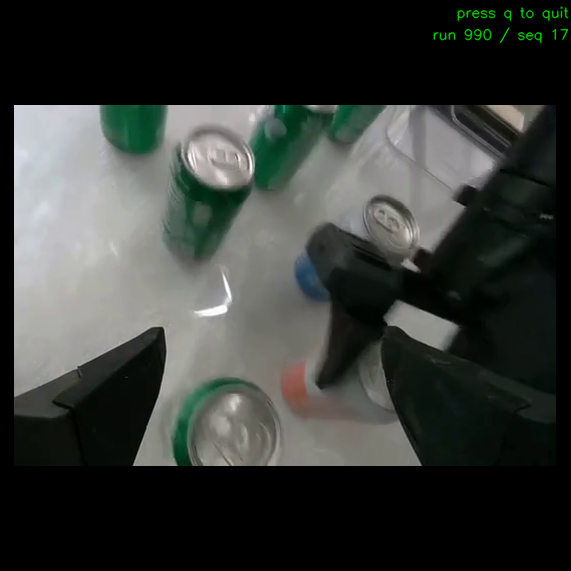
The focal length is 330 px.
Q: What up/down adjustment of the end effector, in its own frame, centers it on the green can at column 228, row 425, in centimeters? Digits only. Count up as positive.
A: -8.1
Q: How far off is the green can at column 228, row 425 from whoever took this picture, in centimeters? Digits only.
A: 18.4
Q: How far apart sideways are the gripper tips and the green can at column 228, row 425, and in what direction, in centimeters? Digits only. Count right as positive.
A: -2.0
